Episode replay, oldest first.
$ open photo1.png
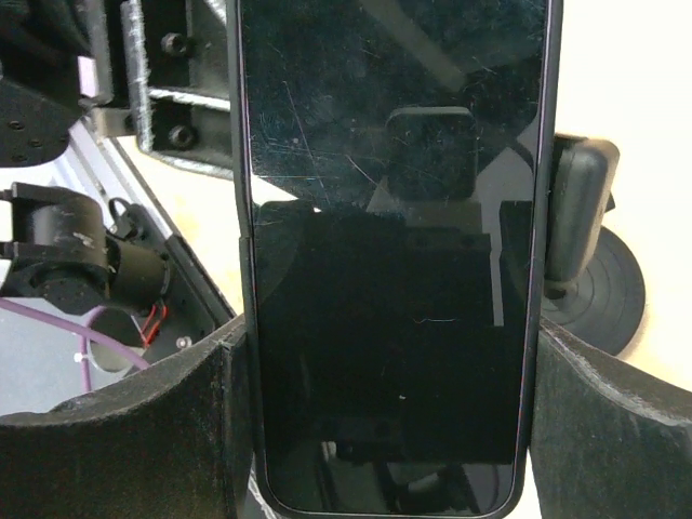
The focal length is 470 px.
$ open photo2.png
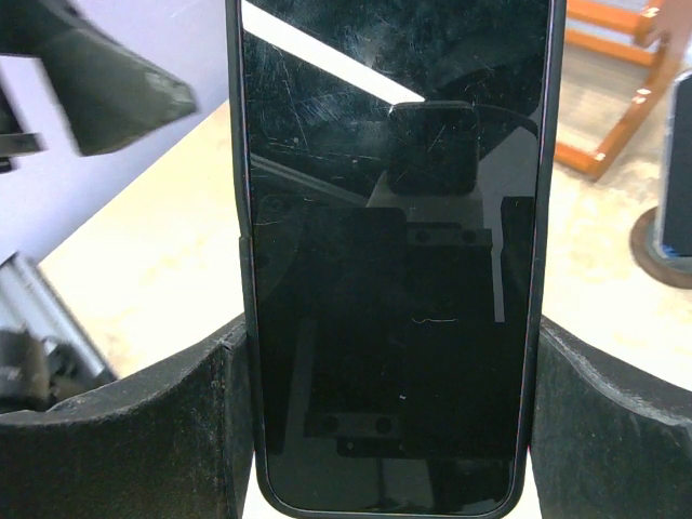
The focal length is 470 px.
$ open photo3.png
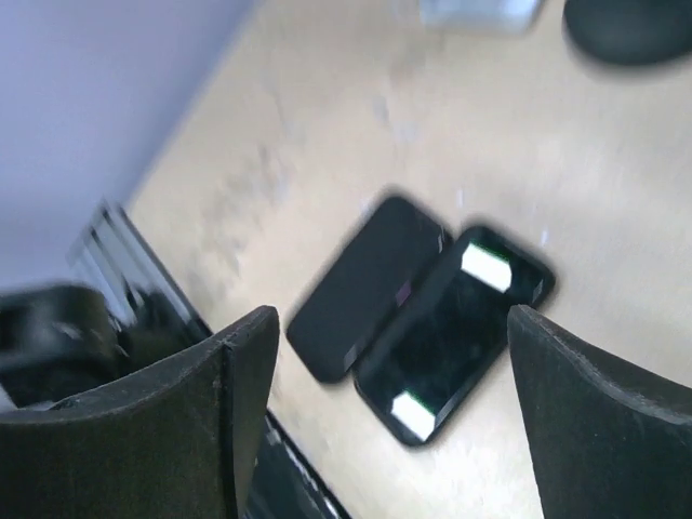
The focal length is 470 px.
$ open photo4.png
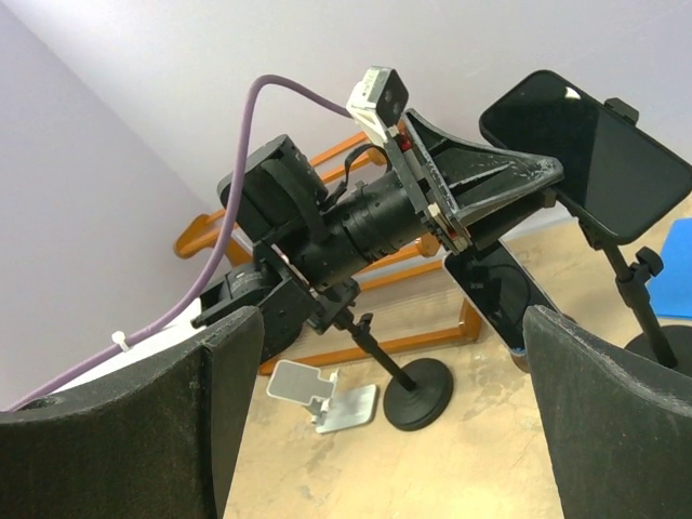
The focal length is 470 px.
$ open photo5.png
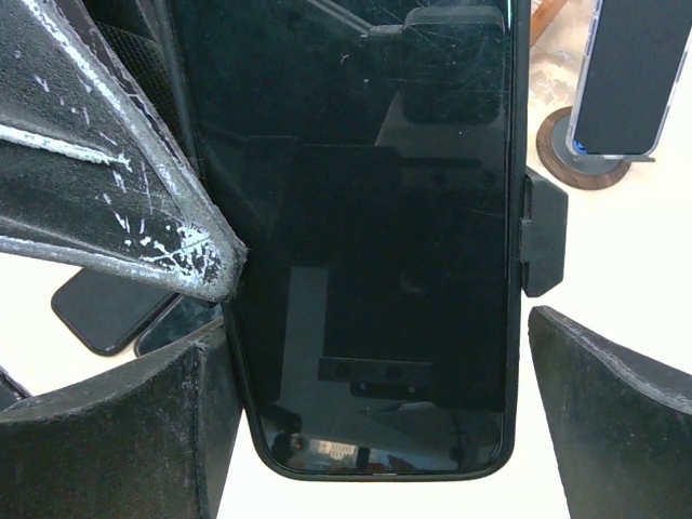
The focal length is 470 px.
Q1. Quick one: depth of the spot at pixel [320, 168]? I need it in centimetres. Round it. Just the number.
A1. 10

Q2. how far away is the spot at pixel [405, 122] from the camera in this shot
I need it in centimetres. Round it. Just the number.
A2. 9

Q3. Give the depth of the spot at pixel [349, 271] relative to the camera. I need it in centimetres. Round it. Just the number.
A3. 11

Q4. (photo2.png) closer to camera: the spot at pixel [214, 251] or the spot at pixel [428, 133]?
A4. spot at pixel [428, 133]

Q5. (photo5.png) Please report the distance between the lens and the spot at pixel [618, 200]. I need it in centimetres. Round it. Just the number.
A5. 42

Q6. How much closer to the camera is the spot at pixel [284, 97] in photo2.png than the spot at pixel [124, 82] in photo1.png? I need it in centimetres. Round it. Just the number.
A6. 6

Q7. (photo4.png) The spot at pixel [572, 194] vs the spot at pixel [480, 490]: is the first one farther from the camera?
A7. no

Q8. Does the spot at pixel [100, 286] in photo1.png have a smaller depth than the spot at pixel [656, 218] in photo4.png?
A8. no

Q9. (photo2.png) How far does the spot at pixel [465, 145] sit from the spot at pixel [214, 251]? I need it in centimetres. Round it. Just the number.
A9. 52

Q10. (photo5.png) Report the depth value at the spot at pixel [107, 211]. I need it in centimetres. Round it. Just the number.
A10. 11

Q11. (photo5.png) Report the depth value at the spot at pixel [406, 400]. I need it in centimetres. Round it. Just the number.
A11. 12

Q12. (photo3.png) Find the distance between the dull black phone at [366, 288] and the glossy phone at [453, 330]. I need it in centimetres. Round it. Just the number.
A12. 8

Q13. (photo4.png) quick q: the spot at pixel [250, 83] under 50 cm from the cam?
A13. no

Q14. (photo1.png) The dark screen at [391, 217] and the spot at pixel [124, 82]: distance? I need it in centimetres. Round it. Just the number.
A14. 11

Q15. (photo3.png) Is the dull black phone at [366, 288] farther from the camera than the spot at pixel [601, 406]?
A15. yes

